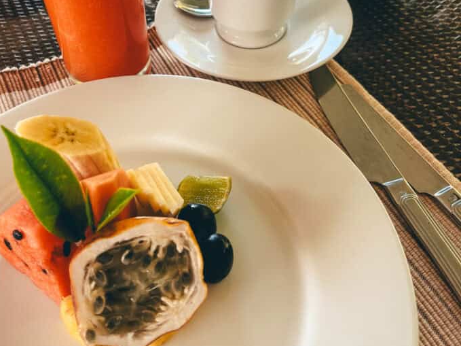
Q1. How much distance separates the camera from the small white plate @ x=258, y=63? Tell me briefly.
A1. Seen from the camera, the small white plate @ x=258, y=63 lies at a depth of 536 mm.

